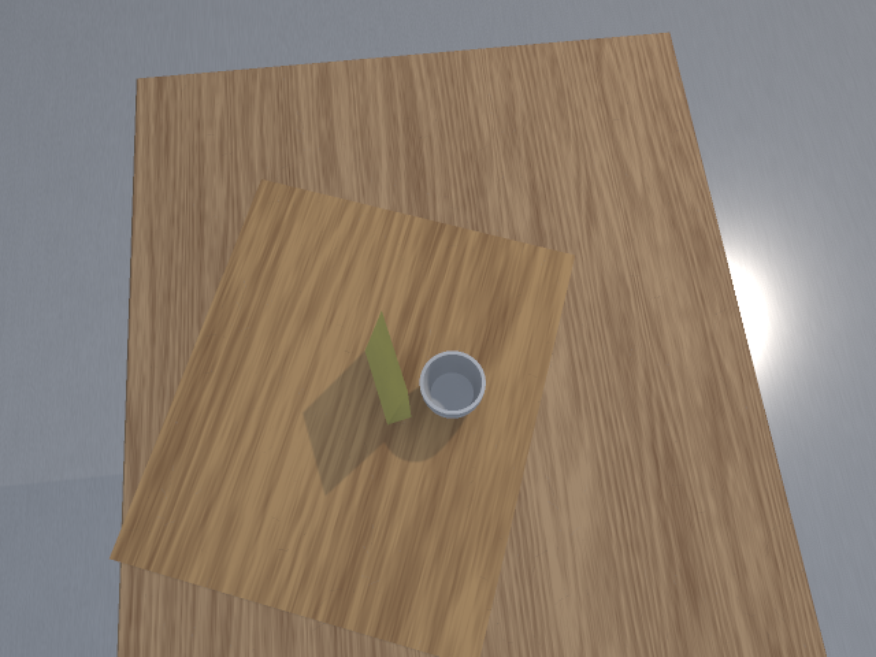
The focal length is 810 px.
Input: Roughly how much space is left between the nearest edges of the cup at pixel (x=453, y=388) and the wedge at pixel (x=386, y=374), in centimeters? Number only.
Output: 1.2
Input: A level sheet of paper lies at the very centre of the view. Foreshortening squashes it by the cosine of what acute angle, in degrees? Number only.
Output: 20
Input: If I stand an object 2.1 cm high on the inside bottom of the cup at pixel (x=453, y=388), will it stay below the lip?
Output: Yes
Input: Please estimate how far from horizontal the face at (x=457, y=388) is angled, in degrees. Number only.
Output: 0
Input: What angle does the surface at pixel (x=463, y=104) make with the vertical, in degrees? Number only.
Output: 90
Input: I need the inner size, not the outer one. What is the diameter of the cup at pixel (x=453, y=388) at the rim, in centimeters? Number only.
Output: 4.8
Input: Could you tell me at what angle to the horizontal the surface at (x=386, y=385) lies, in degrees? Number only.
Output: 75
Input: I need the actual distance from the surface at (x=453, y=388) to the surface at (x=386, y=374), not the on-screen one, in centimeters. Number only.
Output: 6.7
